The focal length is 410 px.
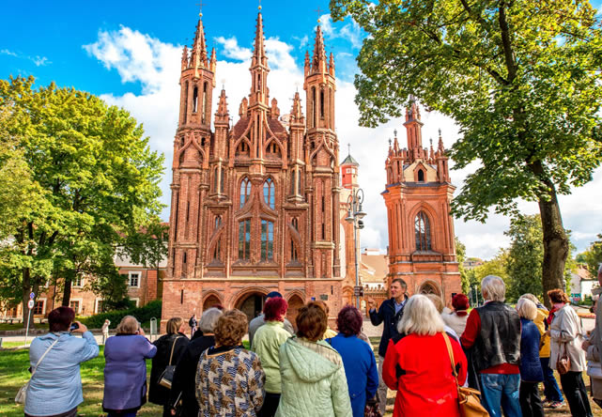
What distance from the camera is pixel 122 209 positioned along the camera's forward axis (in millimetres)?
26797

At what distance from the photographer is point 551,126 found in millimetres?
10656

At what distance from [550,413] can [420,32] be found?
427 inches

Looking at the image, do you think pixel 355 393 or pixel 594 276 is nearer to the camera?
pixel 355 393

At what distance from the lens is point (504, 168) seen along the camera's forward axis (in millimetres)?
10867

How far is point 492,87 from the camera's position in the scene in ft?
44.4

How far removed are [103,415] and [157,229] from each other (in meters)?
24.0

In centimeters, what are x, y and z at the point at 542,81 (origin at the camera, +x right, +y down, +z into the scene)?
(642, -339, 1097)

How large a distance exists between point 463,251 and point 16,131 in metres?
50.3

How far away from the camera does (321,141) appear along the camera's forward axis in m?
30.0

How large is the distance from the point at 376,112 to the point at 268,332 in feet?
39.5

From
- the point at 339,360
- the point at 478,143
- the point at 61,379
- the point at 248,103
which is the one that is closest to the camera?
the point at 339,360

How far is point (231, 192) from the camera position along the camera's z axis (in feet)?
94.3

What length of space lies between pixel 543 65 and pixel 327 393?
1132 centimetres

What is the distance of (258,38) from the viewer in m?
31.5

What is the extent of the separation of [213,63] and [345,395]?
104 ft

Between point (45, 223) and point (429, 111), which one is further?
point (45, 223)

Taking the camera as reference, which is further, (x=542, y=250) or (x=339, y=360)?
(x=542, y=250)

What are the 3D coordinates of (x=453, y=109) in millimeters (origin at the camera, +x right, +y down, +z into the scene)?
(5157, -3359, 13977)

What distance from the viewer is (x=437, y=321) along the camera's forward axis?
375 cm

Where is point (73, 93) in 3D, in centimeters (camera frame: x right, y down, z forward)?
(-1479, -749, 2683)

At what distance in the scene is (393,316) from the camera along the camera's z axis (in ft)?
20.7

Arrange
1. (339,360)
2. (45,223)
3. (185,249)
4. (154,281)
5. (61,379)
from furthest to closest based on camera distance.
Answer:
(154,281)
(185,249)
(45,223)
(61,379)
(339,360)
